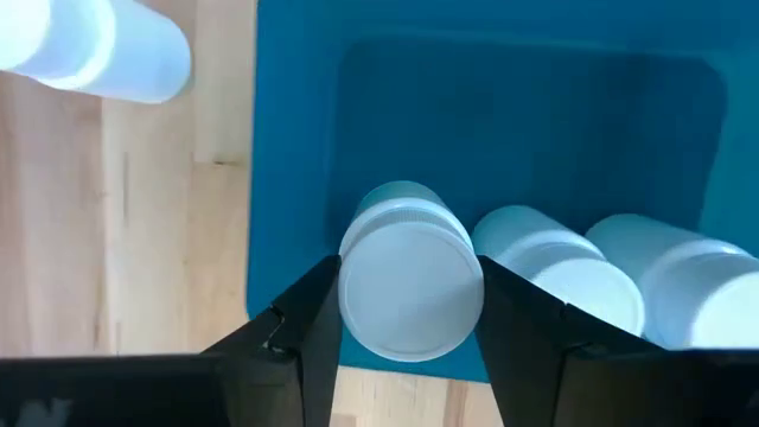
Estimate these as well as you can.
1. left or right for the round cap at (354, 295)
The round cap is positioned to the gripper's left.
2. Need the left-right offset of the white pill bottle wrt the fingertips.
The side-to-side move that centers the gripper on the white pill bottle is 0.1 inches left.
